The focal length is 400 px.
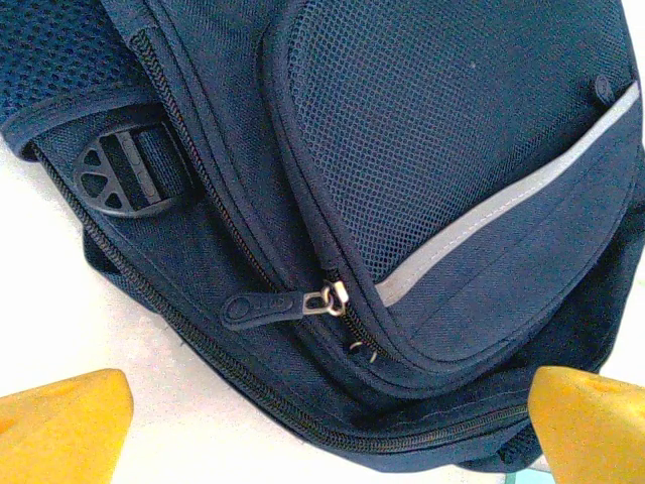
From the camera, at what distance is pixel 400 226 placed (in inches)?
5.58

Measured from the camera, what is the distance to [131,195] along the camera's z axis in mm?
135

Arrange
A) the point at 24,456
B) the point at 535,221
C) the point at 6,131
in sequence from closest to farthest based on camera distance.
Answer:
1. the point at 24,456
2. the point at 6,131
3. the point at 535,221

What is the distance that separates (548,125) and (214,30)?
0.516 feet

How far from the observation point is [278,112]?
125 millimetres

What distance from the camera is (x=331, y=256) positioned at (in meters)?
0.129

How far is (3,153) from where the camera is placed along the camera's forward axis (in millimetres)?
152

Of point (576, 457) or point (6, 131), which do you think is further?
point (6, 131)

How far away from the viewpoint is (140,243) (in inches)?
5.35

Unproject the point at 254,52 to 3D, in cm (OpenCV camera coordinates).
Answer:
(-2.3, -6.2, 13.1)

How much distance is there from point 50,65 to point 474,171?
0.514 ft

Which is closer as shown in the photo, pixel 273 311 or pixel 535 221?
pixel 273 311

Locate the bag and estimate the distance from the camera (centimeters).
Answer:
(433, 151), 15.2 centimeters

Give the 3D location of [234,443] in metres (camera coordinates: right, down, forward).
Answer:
(-0.041, 0.092, 0.180)

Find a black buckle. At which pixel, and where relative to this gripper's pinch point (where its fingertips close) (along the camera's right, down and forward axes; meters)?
[126, 176], offset (-0.069, -0.057, 0.041)

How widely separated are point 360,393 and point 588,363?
142mm

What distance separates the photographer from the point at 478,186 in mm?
163

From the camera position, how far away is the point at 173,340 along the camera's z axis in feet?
0.567

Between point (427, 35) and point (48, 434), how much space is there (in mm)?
169
